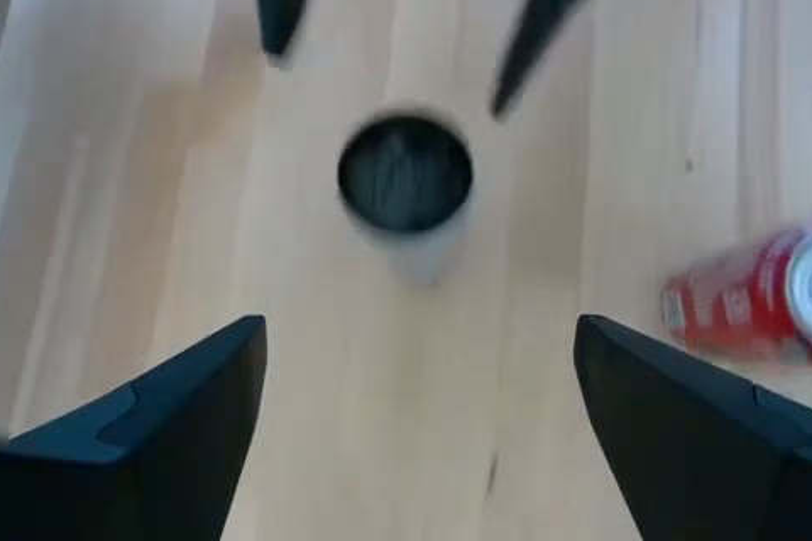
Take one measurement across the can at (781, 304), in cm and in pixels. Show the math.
Physical size ≈ 5.5 cm
Endpoints: (781, 232), (781, 359)
Apparent size = 359 - 232 = 127 px
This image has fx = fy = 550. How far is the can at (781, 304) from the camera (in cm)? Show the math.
Depth = focal length × physical size / apparent size = 550 × 5.5 / 127 = 23.8 cm
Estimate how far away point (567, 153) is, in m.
0.366
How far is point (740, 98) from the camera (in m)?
0.359
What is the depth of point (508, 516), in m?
0.332
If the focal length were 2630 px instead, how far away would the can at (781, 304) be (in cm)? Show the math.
Depth = focal length × physical size / apparent size = 2630 × 5.5 / 127 = 113.9 cm
